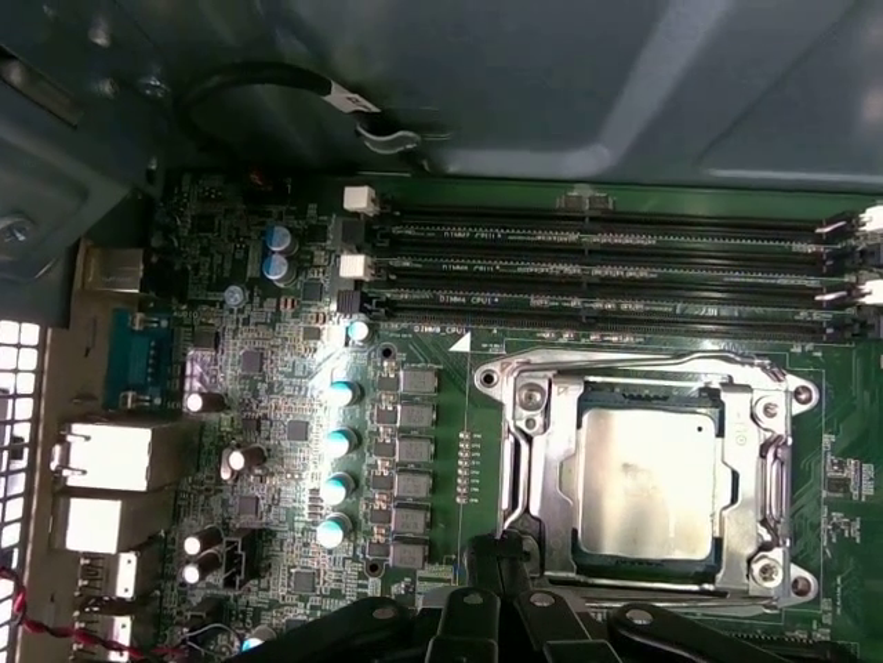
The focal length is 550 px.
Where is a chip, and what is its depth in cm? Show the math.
Pixel: (418, 380)
Opposite edges: (402, 381), (436, 381)
Size in the image = 436 − 402 = 34 px
Real size ≈ 1.0 cm
Depth = focal length × real size / size in the image = 550 × 1.0 / 34 = 16.2 cm
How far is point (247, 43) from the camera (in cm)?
11.5
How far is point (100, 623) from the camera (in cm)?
15.6
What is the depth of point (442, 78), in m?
0.13
